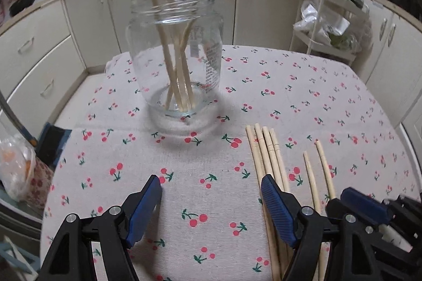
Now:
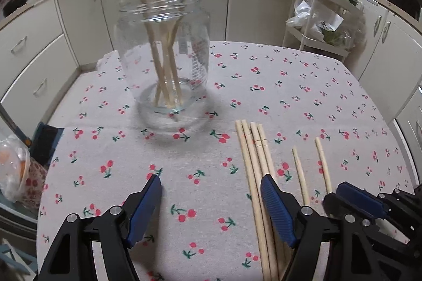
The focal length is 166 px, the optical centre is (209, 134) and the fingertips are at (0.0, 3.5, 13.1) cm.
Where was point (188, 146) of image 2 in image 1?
[200, 150]
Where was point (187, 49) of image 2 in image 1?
[199, 52]
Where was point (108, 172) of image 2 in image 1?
[117, 174]
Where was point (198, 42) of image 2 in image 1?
[212, 45]
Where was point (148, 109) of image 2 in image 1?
[159, 112]
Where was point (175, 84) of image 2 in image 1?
[187, 88]
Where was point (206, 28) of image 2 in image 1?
[219, 31]
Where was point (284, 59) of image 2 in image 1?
[293, 64]
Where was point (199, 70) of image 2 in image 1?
[212, 74]
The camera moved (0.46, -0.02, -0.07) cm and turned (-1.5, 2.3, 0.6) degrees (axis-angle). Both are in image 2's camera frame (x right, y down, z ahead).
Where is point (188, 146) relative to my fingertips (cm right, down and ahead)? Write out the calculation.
In image 1: (200, 150)
Lens distortion: small
Corrected for the turn = (200, 150) rotated by (1.5, -2.3, -0.6) degrees = (193, 146)
Disparity in x = 193 - 188 = 5 px, too small to triangulate
Depth by eye ≈ 14.4 cm
Right of the camera = (x - centre x) × depth / focal length = (188 - 209) × 14.4 / 166 = -1.8 cm
Down from the camera = (y - centre y) × depth / focal length = (146 - 134) × 14.4 / 166 = 1.0 cm
Offset = (right, down, depth) - fingertips = (-1.8, 1.0, 14.4) - (0.0, 3.5, 13.1) = (-1.8, -2.5, 1.3) cm
Between the fingers? no
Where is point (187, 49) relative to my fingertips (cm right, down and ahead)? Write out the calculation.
In image 1: (199, 52)
Lens distortion: too large to triangulate
Depth by eye ≈ 11.7 cm
Right of the camera ≈ -1.7 cm
Down from the camera ≈ -6.6 cm
Offset = (right, down, depth) - fingertips = (-1.7, -6.6, 11.7) - (0.0, 3.5, 13.1) = (-1.7, -10.1, -1.4) cm
Between the fingers? no
